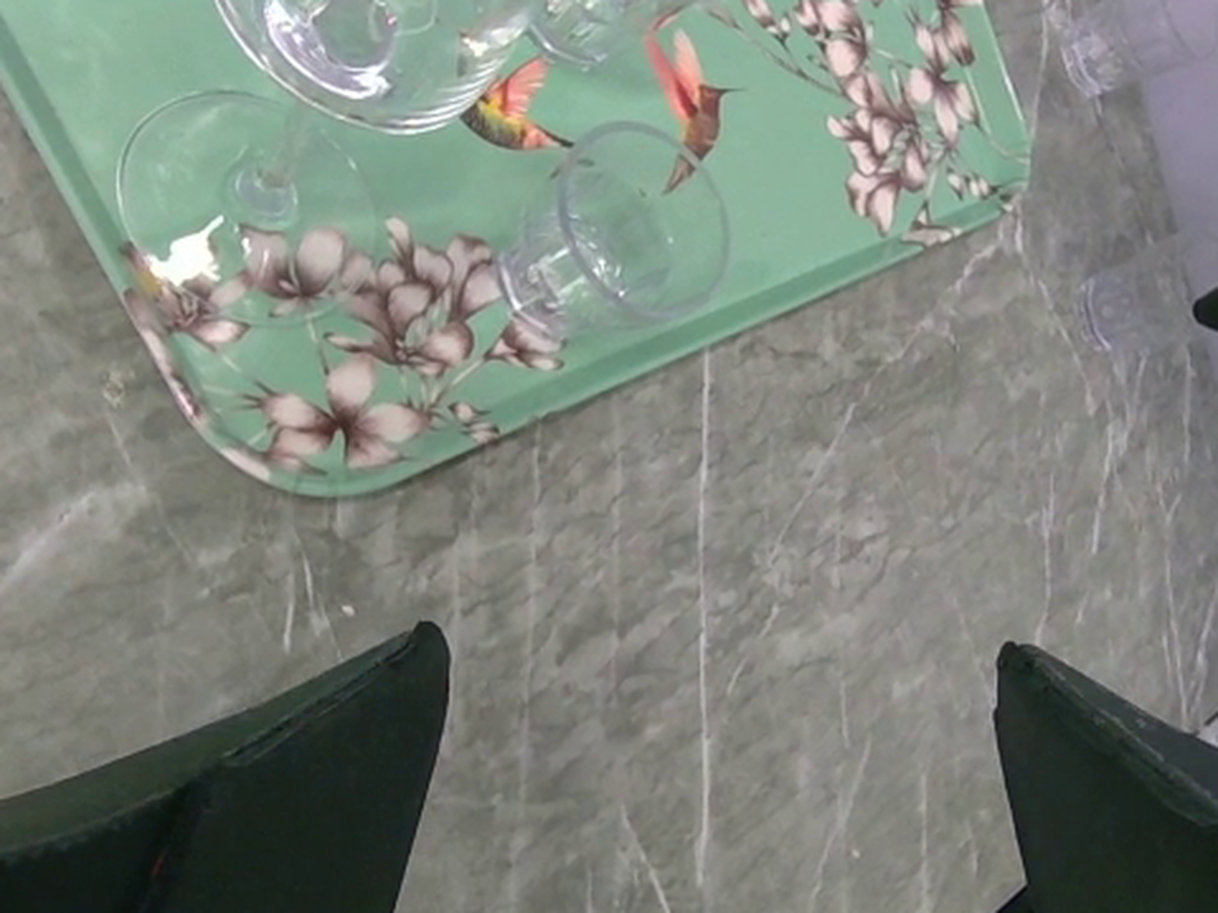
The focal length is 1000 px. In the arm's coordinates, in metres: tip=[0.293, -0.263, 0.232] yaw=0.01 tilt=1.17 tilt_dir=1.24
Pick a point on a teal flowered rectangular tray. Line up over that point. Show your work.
Teal flowered rectangular tray: pixel (871, 143)
Spot straight below the gripper: (326, 684)
Error right in the picture ≈ 0.228 m
Error up in the picture ≈ 0.270 m
Picture right, in the arm's axes = (cos(yaw), sin(yaw)) = (cos(0.01), sin(0.01)) = (1.000, 0.010)
Picture up, in the arm's axes = (-sin(yaw), cos(yaw)) = (-0.010, 1.000)
Move = error right × picture right + error up × picture up = 0.228 × (1.000, 0.010) + 0.270 × (-0.010, 1.000) = (0.225, 0.272) m
Target = tip + move = (0.293, -0.263) + (0.225, 0.272) = (0.518, 0.009) m
Distance to move = √(0.225² + 0.272²) = 0.353 m
Lined up before moving (within 0.02 m)? 0.353 ≥ 0.02, so no
